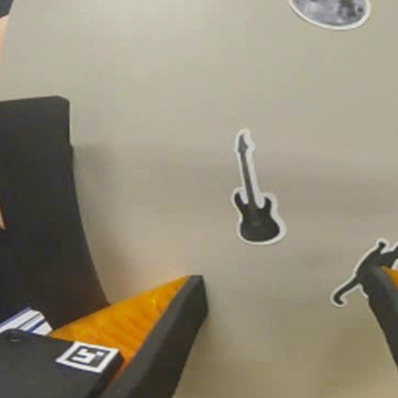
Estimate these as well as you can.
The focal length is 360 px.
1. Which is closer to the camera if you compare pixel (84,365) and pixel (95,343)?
Closer: pixel (84,365)
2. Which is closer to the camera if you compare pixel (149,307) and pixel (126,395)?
Closer: pixel (126,395)
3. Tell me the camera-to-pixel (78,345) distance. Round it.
Looks like 9 cm.
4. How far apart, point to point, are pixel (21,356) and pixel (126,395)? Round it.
Around 3 cm, point to point.
